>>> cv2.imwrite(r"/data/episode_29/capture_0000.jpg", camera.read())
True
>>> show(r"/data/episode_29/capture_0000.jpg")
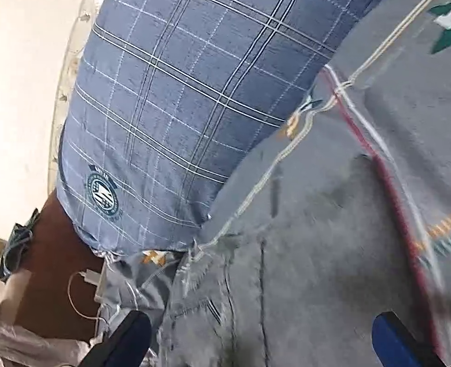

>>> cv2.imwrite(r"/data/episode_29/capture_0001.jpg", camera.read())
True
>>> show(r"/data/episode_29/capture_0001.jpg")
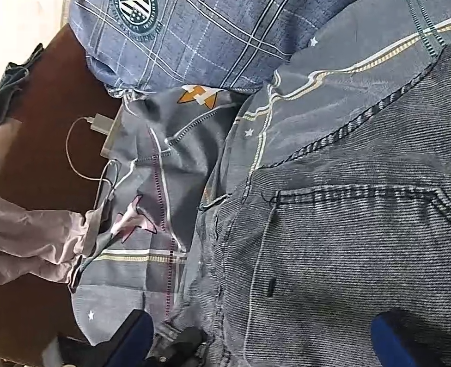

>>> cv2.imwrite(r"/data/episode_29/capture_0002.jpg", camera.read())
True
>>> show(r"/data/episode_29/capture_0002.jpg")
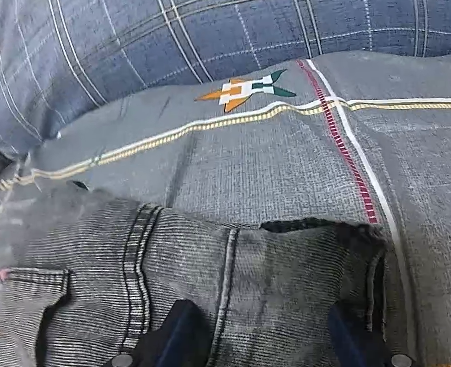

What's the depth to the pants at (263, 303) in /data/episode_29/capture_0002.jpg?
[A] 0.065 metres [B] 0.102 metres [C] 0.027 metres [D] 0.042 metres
[B]

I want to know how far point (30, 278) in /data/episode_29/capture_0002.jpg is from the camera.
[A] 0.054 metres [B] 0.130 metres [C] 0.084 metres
[B]

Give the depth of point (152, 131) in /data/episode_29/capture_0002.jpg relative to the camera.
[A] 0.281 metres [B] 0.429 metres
[A]

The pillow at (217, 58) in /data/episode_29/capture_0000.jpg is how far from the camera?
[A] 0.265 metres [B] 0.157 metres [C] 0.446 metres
[C]

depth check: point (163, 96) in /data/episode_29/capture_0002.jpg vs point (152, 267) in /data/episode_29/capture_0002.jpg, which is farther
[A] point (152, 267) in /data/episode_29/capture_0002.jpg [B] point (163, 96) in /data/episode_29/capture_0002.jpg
[B]

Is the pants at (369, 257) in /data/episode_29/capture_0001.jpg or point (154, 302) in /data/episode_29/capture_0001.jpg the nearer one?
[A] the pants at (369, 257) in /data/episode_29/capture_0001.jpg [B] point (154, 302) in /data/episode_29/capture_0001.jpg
[A]

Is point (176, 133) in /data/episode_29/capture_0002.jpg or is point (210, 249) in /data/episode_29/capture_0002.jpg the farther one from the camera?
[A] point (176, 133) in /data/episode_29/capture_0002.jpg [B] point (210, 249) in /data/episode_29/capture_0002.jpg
[A]

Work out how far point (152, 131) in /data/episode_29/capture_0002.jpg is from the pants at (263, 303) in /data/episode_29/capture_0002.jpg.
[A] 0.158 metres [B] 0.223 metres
[B]

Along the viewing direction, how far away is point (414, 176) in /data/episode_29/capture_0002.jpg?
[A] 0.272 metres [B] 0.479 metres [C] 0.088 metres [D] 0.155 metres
[D]

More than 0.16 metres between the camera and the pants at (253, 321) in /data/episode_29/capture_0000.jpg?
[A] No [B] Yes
[B]

